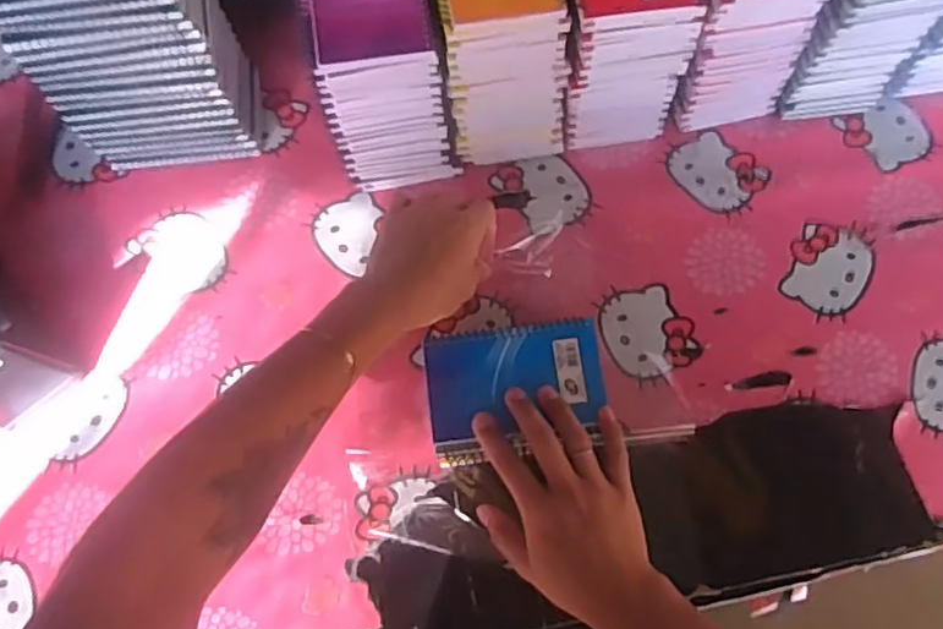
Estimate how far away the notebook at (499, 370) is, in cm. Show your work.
Opposite edges: (427, 401), (604, 381)
Physical size ≈ 13.4 cm
Size in the image = √((604 - 427)² + (401 - 381)²) = 178 px
Focal length ≈ 740 px
Distance from the camera = focal length · physical size / size in the image = 740 · 13.4 / 178 = 55.7 cm
